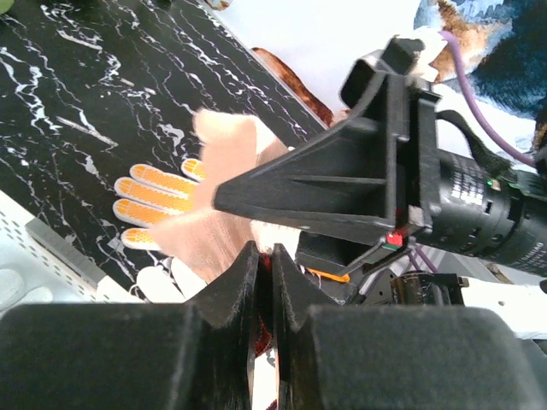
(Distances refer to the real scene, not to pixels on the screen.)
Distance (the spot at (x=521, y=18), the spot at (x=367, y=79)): 37 cm
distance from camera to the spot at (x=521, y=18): 43 cm
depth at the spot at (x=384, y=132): 17 cm
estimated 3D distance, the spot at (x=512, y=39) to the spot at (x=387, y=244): 47 cm
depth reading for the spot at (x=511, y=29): 44 cm
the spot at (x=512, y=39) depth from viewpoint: 45 cm
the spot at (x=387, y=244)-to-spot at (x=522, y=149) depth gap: 35 cm
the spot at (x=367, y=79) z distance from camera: 23 cm
